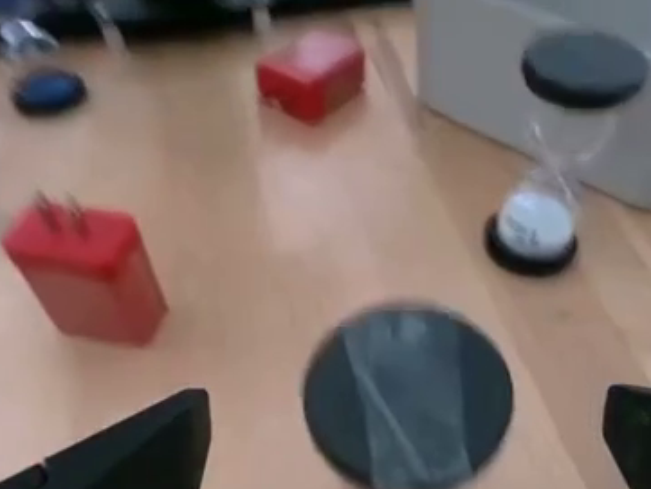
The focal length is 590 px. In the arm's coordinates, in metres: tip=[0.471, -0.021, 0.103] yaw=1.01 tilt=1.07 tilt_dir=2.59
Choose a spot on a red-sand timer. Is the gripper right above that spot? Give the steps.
Red-sand timer: at (408, 405)
Where the gripper would land: (413, 453)
Offset right in the image ≈ 0.000 m
Offset up in the image ≈ 0.011 m
Image right, in the arm's axes = (cos(yaw), sin(yaw)) = (cos(1.01), sin(1.01)) = (0.532, 0.847)
Image up, in the arm's axes = (-sin(yaw), cos(yaw)) = (-0.847, 0.532)
Move = offset right × image right + offset up × image up = 0.000 × (0.532, 0.847) + 0.011 × (-0.847, 0.532) = (-0.009, 0.006) m
Goal = tip + move = (0.471, -0.021) + (-0.009, 0.006) = (0.462, -0.015) m
Length of the move = √((-0.009)² + 0.006²) = 0.011 m
Lined up (within 0.02 m)? 0.011 < 0.02, so yes
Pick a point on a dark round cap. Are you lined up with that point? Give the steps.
Dark round cap: at (585, 67)
Where the gripper would land: (413, 453)
Offset right in the image ≈ 0.073 m
Offset up in the image ≈ 0.154 m
Image right, in the arm's axes = (cos(yaw), sin(yaw)) = (cos(1.01), sin(1.01)) = (0.532, 0.847)
Image up, in the arm's axes = (-sin(yaw), cos(yaw)) = (-0.847, 0.532)
Move = offset right × image right + offset up × image up = 0.073 × (0.532, 0.847) + 0.154 × (-0.847, 0.532) = (-0.092, 0.144) m
Goal = tip + move = (0.471, -0.021) + (-0.092, 0.144) = (0.379, 0.123) m
Length of the move = √((-0.092)² + 0.144²) = 0.171 m
Lined up (within 0.02 m)? 0.171 ≥ 0.02, so no
